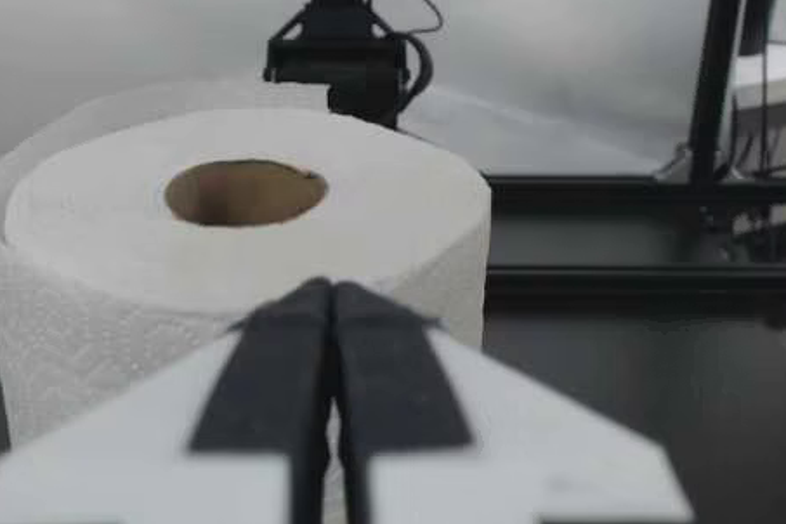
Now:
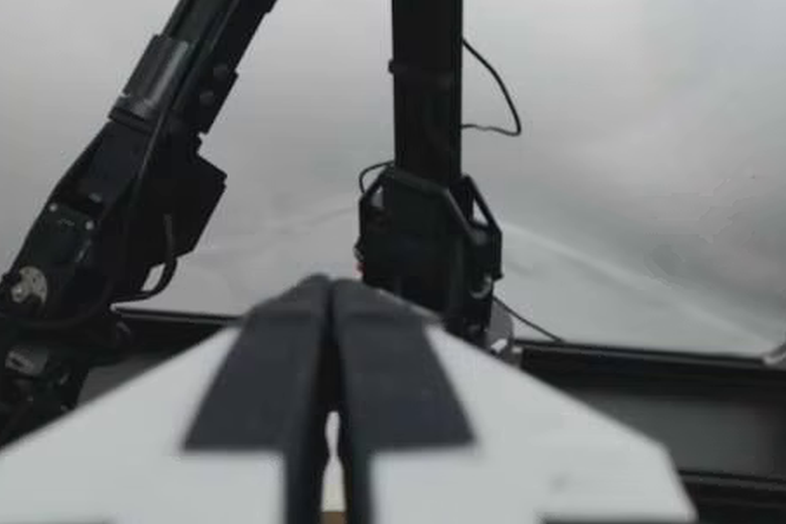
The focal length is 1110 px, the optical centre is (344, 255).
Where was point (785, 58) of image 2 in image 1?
out of view
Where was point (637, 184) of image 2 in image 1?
[530, 24]
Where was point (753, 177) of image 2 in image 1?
[635, 10]
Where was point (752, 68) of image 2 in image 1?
out of view
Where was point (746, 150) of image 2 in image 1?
out of view
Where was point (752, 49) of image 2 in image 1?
out of view
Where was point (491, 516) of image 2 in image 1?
on the gripper
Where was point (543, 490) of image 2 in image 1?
on the gripper
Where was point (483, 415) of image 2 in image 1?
on the gripper
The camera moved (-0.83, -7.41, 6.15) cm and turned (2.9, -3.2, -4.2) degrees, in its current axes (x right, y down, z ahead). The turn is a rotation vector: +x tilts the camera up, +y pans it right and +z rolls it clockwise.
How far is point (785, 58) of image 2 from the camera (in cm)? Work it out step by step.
Match in image 1: out of view, so can't triangulate
Depth ≈ 76.1 cm
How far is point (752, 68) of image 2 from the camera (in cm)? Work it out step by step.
Match in image 1: out of view, so can't triangulate
Depth ≈ 76.4 cm
